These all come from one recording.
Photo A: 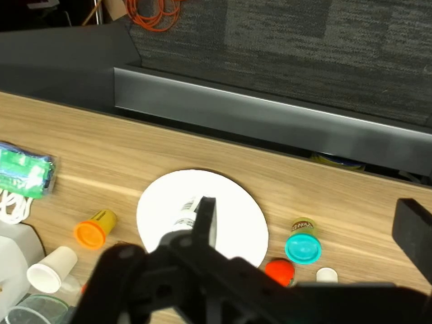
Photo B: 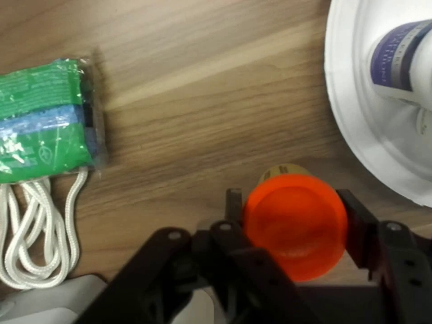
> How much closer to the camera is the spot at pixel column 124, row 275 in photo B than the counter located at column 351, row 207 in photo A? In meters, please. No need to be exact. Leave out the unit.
0.4
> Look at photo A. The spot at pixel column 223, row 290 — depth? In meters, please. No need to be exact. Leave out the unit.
0.1
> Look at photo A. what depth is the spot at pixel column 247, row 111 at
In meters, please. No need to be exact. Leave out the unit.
1.3
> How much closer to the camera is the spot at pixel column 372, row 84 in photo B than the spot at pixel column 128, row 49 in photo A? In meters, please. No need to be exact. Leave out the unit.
1.3
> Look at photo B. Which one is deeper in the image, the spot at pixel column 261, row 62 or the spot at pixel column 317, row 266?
spot at pixel column 261, row 62
